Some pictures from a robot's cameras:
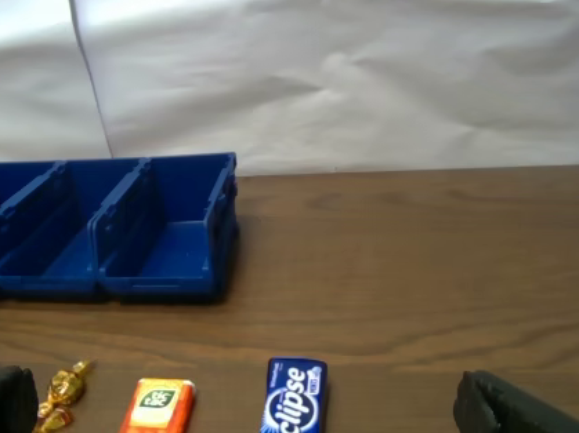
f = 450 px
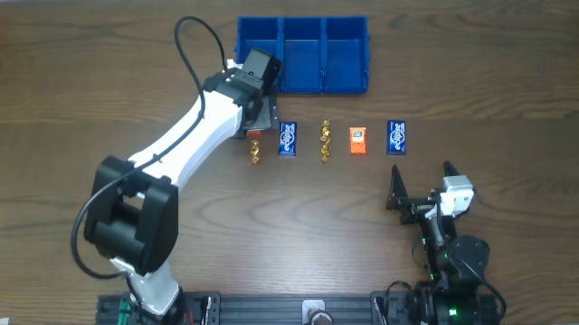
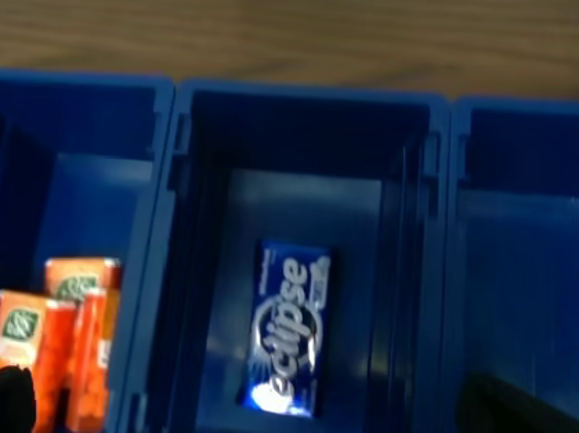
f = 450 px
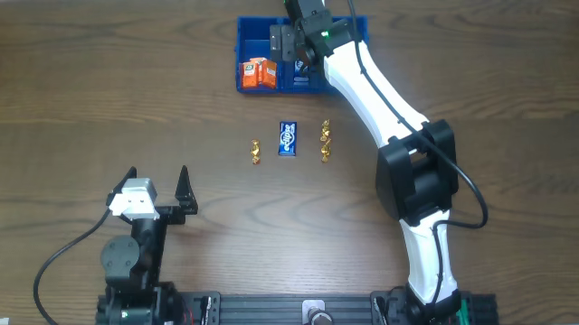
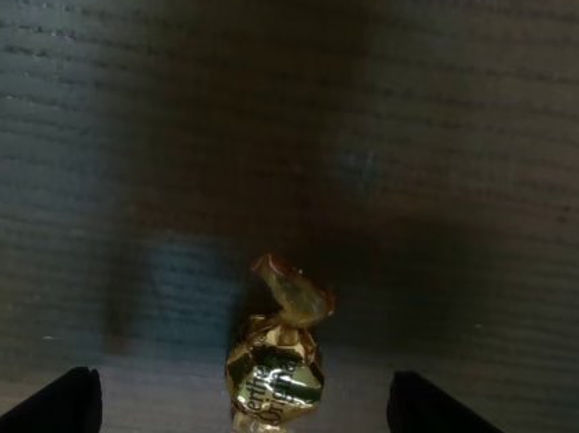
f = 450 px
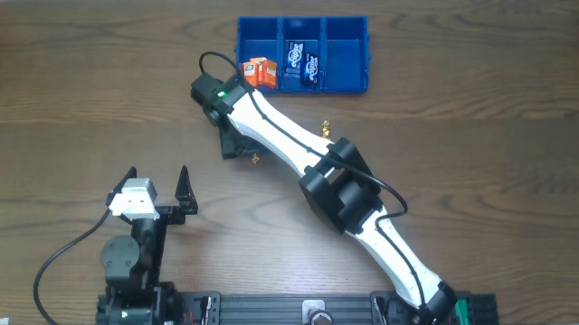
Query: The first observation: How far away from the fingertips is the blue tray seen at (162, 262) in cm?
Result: 36.2
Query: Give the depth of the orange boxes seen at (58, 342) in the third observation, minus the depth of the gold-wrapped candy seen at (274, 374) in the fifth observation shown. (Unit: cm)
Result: 11.4
